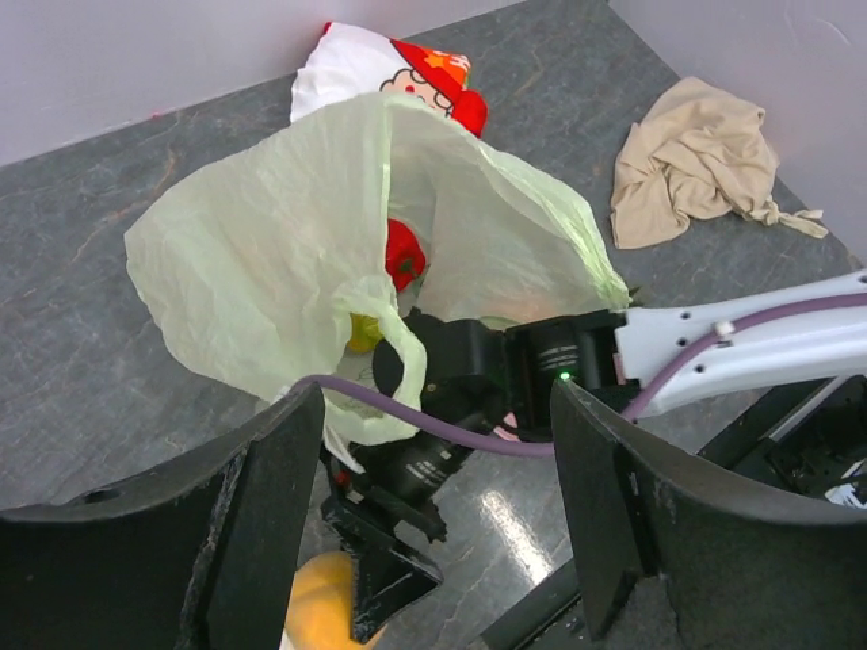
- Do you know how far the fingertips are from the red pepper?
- 0.440 m
